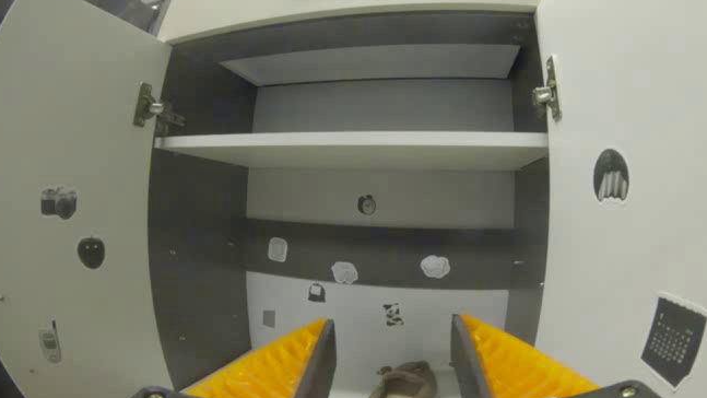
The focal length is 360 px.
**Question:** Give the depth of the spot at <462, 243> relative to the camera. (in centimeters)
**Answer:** The camera is 56.6 cm from the spot at <462, 243>.

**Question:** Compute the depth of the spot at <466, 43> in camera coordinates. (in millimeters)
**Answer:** The spot at <466, 43> sits about 373 mm away.

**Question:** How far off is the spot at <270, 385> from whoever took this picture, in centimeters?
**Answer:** Estimated at 9.7 cm.

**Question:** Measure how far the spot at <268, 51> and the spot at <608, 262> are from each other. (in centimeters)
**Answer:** 47.0 cm

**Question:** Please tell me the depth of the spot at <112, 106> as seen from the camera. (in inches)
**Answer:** The camera is 12.5 in from the spot at <112, 106>.

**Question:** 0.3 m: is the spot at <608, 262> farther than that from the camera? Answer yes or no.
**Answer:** No.

